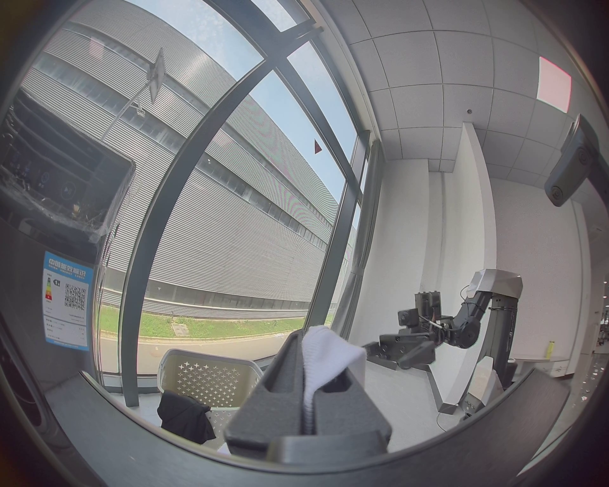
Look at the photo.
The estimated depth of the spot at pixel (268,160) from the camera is 938 millimeters.
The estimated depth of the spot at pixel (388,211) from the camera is 2115 millimeters.
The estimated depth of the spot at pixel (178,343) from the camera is 547 millimeters.
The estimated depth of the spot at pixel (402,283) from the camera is 1765 millimeters.
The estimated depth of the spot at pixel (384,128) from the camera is 1865 millimeters.
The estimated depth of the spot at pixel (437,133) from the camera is 1561 millimeters.
